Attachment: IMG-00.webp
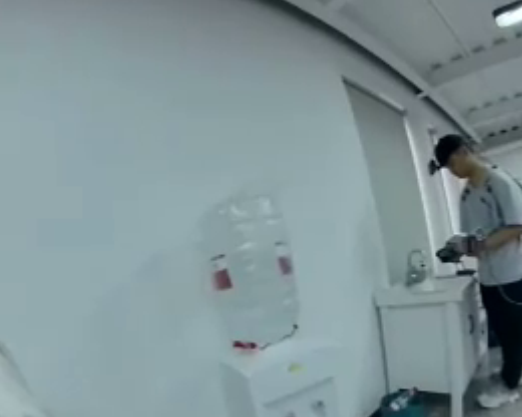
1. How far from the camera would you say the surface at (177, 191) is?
3.6 ft
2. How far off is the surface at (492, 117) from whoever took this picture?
13.0 ft
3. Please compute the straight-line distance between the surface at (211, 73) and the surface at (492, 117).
14.5 ft
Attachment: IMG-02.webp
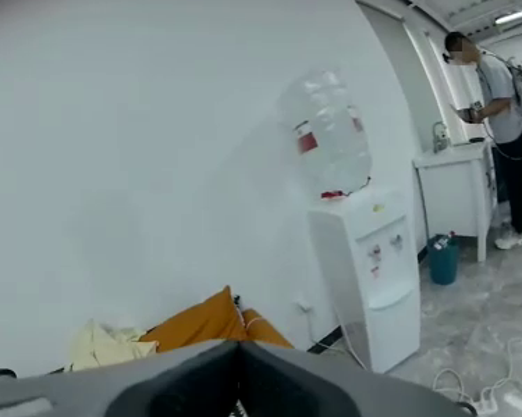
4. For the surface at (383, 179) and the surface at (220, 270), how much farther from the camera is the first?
1.5 ft
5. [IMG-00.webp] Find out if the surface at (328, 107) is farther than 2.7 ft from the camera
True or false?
true
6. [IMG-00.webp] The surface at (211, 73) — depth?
4.6 ft
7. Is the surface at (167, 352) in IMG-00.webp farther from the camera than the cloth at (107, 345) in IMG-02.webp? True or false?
true
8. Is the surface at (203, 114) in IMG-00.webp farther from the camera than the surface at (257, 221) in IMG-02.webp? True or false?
true
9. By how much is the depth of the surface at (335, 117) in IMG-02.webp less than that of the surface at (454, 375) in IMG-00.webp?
2.1 ft
